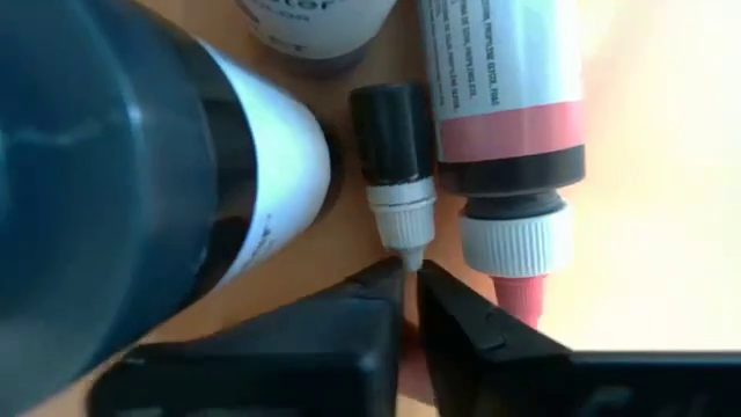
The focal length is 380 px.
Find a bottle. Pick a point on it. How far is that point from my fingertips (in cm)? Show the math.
Where the fingertips would meet: pixel (414, 272), depth ~ 10.9 cm
Bottle: pixel (503, 44), depth ~ 7.7 cm
Ahead = object depth - fingertip depth = 7.7 - 10.9 = -3.2 cm
Right of the fingertips ~ 1.5 cm
Down from the fingertips ~ -5.2 cm
Distance = sqrt(ahead**2 + right**2 + down**2) = sqrt((-3.2)**2 + 1.5**2 + (-5.2)**2) = 6.3 cm
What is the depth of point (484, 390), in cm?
6.0
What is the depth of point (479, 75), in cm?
8.0
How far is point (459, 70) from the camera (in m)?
0.082
